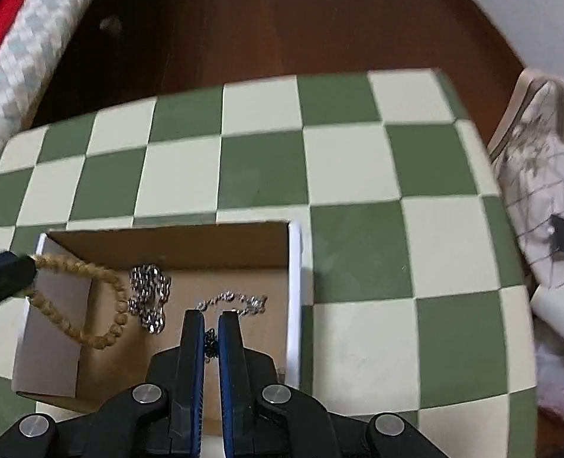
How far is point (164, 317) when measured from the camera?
0.261m

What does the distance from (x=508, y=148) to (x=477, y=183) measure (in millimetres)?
394

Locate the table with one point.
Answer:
(361,158)

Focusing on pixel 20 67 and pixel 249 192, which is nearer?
pixel 249 192

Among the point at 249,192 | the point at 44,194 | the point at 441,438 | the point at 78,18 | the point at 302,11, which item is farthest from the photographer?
the point at 302,11

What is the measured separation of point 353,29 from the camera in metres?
1.058

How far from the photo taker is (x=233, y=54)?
3.448ft

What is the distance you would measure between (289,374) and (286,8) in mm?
1296

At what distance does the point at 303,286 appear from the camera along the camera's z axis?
0.266 m

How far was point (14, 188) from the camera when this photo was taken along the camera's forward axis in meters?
0.337

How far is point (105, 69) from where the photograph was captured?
1.105 m

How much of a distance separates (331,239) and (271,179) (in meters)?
0.073

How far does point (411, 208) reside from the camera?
284mm

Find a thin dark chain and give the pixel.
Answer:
(211,341)

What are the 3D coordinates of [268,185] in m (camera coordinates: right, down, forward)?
(-0.011, -0.036, 0.304)

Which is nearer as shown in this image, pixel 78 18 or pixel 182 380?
pixel 182 380

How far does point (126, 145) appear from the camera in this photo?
1.117ft

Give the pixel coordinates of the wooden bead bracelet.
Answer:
[95,300]

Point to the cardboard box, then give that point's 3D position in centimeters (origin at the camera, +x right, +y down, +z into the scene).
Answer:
(166, 241), at (-7.6, 0.8, 23.2)

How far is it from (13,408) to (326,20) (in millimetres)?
1284

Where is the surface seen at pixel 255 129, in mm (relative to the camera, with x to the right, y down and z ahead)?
(-23, -92, 332)
